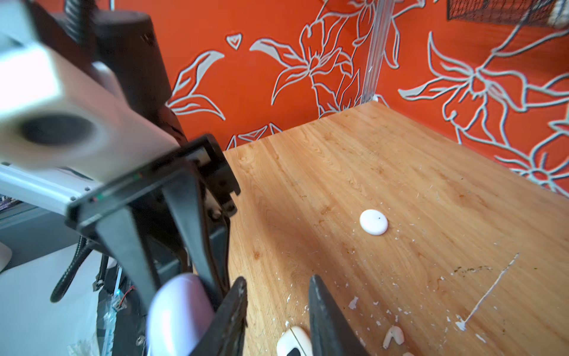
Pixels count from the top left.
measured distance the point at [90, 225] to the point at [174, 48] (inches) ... 20
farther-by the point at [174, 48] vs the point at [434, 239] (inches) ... 5
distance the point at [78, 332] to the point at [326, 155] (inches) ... 23
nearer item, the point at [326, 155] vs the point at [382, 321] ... point at [382, 321]
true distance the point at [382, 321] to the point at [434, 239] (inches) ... 7
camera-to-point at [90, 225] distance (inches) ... 4
